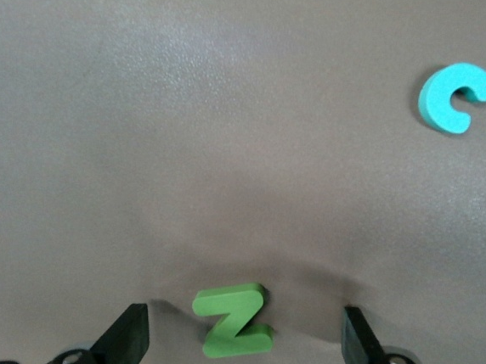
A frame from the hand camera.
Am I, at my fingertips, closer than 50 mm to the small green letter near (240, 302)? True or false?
true
